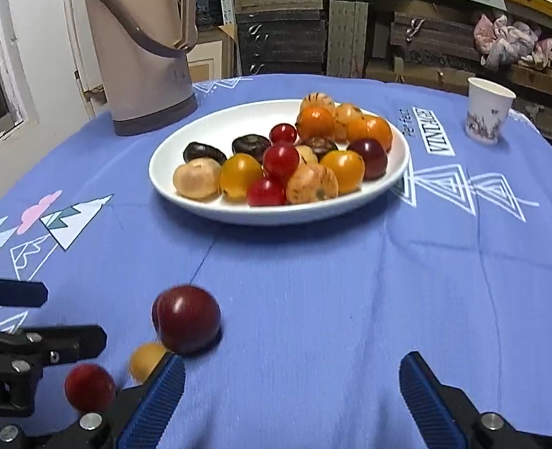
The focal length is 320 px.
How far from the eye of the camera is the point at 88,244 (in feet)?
0.895

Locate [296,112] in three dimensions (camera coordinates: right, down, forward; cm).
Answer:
(2.6, -15.1, 40.8)

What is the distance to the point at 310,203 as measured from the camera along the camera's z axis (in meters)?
0.232

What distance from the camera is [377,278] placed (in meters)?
0.209

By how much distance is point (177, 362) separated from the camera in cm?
10.7

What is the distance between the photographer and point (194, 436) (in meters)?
0.137

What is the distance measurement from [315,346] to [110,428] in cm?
13.1

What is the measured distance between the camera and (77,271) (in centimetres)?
24.6

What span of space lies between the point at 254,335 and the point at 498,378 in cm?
15.6

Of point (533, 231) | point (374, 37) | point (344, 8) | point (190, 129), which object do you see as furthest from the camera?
point (374, 37)

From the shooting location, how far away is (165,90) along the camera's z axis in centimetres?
46.7

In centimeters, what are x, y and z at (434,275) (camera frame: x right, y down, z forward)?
(11.4, 3.4, 20.7)

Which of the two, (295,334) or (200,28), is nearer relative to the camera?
(295,334)

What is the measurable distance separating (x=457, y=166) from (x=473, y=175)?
0.078 feet

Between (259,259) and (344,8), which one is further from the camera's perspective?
(344,8)

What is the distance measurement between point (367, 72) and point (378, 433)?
1.391 metres

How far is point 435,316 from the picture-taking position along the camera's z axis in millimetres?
181

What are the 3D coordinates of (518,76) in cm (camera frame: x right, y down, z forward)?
(91.4, -62.5, 87.1)

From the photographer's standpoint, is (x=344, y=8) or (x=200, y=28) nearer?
(x=344, y=8)

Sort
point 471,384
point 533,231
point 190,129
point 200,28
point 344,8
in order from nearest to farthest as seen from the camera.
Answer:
1. point 471,384
2. point 533,231
3. point 190,129
4. point 344,8
5. point 200,28

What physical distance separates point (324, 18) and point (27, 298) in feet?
4.606

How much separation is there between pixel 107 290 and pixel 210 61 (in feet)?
4.370

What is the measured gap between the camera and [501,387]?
0.134 meters
